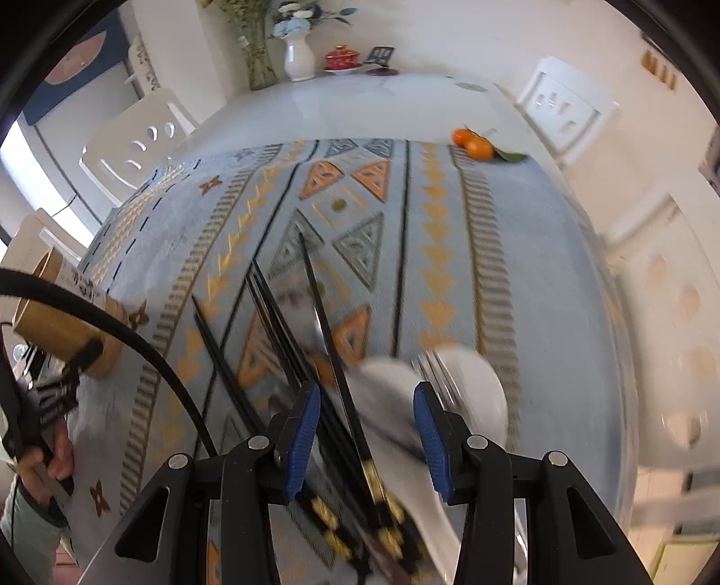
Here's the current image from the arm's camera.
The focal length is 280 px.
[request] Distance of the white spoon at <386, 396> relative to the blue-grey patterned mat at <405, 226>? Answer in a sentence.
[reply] They're about 15.4 cm apart.
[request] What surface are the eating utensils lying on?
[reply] They are lying on a blue-grey cloth with geometric patterns, spread over a table.
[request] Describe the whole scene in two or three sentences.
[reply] A gripper with blue-padded fingers is held over a dining table where black chopsticks, a fork and white spoons lie in a loose pile. A hand at the left holds another gripper device near a tipped wooden holder. White chairs surround the table, and orange fruit and vases sit farther back.
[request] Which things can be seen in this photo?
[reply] Chopsticks, fork, spoons, wooden holder, orange fruit, vases, chairs, grippers, a hand
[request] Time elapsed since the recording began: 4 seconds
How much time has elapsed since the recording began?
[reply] 4 seconds
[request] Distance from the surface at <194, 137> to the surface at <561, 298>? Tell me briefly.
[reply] Around 76.1 cm, point to point.
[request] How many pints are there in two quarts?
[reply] Four pints
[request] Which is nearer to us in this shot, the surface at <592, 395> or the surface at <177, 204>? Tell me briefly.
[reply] Closer: the surface at <592, 395>
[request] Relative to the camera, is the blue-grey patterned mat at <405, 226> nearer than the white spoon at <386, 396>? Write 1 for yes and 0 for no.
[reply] 0
